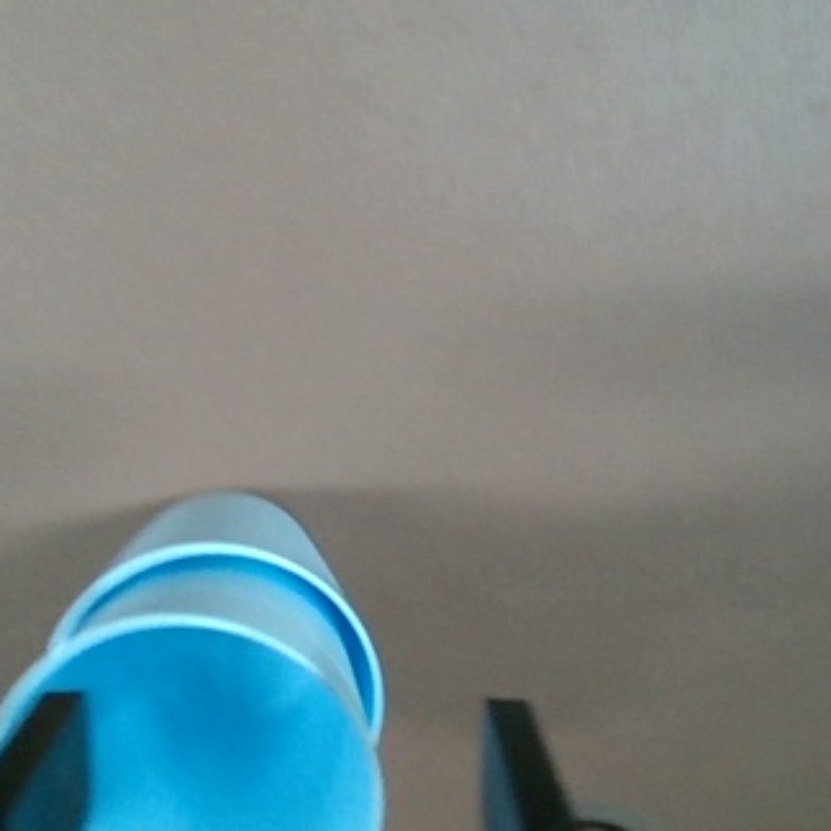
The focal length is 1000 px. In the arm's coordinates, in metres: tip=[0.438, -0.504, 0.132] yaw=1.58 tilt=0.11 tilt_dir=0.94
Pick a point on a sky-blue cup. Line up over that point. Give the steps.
Sky-blue cup: pixel (221, 660)
Where the gripper would land: (273, 539)
Gap right in the picture ≈ -0.015 m
Gap up in the picture ≈ -0.023 m
Picture right, in the arm's axes = (cos(yaw), sin(yaw)) = (cos(1.58), sin(1.58)) = (-0.009, 1.000)
Picture up, in the arm's axes = (-sin(yaw), cos(yaw)) = (-1.000, -0.009)
Move = gap right × picture right + gap up × picture up = -0.015 × (-0.009, 1.000) + (-0.023) × (-1.000, -0.009) = (0.023, -0.015) m
New position = tip + move = (0.438, -0.504) + (0.023, -0.015) = (0.461, -0.519) m
Length of the move = √(0.023² + (-0.015)²) = 0.027 m
Lined up before moving (within 0.02 m)? 0.027 ≥ 0.02, so no
